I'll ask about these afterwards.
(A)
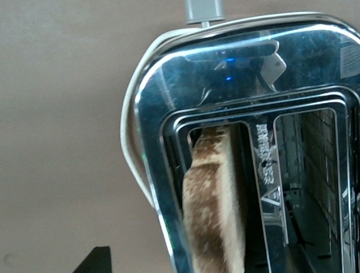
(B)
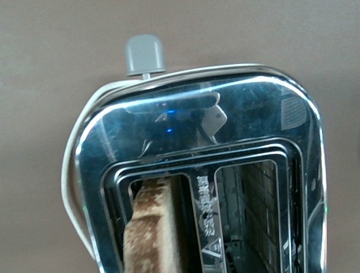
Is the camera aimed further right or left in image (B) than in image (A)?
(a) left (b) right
(b)
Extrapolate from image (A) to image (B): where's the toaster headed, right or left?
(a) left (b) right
(a)
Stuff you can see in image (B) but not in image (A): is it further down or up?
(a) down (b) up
(b)
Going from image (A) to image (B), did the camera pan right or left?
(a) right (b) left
(a)
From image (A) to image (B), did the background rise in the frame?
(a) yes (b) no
(b)
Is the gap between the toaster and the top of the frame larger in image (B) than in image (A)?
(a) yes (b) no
(a)
